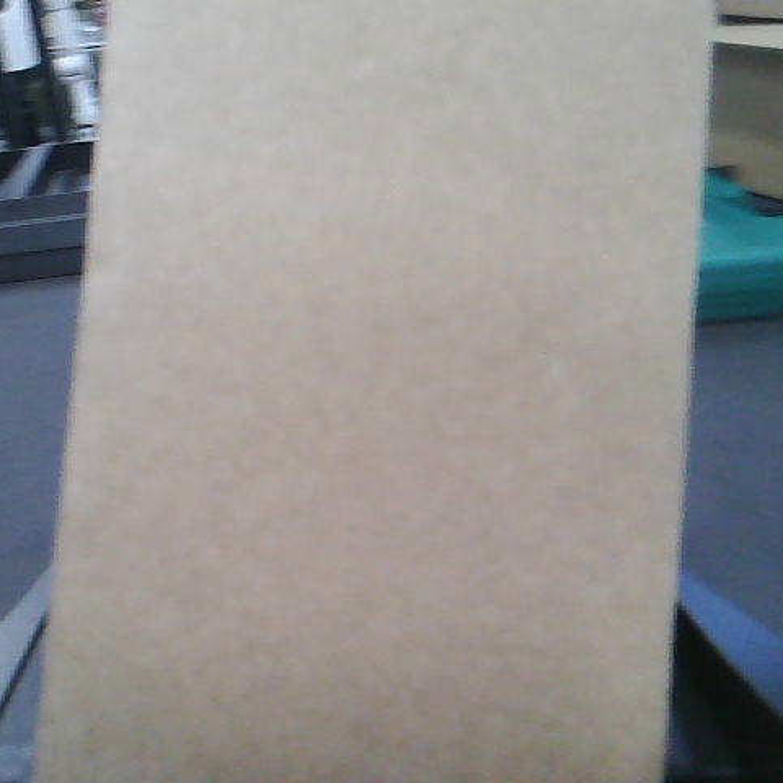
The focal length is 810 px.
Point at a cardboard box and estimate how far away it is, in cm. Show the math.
Location: (369, 408)
Edges: (74, 371), (685, 411)
Apparent size = √((685 − 74)² + (411 − 371)²) = 612 px
Physical size ≈ 5.7 cm
Depth = focal length × physical size / apparent size = 810 × 5.7 / 612 = 7.5 cm
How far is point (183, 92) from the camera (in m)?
0.077
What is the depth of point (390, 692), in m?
0.075
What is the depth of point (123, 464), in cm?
7.6
